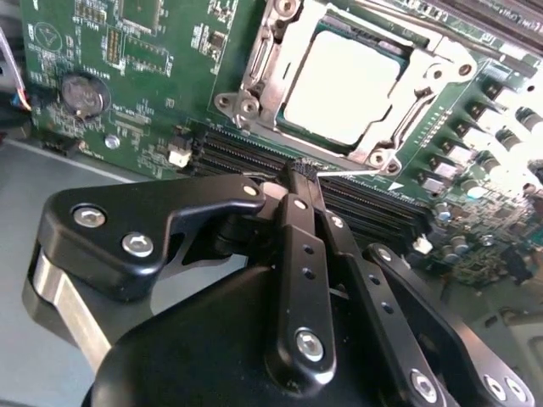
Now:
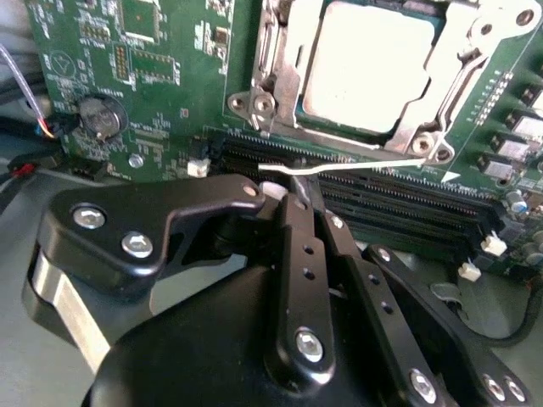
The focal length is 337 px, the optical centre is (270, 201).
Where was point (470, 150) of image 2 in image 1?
[413, 166]
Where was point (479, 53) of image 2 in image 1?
[430, 91]
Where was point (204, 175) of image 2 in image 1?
[184, 163]
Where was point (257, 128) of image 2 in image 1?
[239, 126]
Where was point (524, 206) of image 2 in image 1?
[448, 215]
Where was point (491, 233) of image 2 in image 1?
[421, 235]
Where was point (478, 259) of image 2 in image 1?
[410, 256]
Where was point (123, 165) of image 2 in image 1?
[98, 145]
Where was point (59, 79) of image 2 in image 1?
[42, 50]
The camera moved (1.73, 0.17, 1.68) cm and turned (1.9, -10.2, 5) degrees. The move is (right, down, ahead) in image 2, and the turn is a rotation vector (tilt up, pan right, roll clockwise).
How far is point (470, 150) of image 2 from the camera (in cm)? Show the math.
In image 1: (413, 166)
Lens distortion: small
Corrected for the turn = (413, 166) rotated by (-1.9, 10.2, -5) degrees = (486, 158)
Shift in x = 486 - 470 = 16 px
Pixels from centre = 486 - 270 = 216 px
Depth = (focal length * move right - pixels from centre * move ahead) / shift = (337 * 1.73 - 216 * 1.68) / 16 = (583.01 - 362.88) / 16 = 220.13 / 16 = 13.8 cm
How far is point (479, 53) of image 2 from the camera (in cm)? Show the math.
In image 1: (430, 91)
Lens distortion: small
Corrected for the turn = (430, 91) rotated by (-1.9, 10.2, -5) degrees = (497, 75)
Shift in y = 75 - 53 = 22 px
Pixels from centre = 75 - 201 = -126 px
Depth = (focal length * move down - pixels from centre * move ahead) / shift = (337 * 0.17 - (-126) * 1.68) / 22 = (57.29 - (-211.68)) / 22 = 268.97 / 22 = 12.2 cm
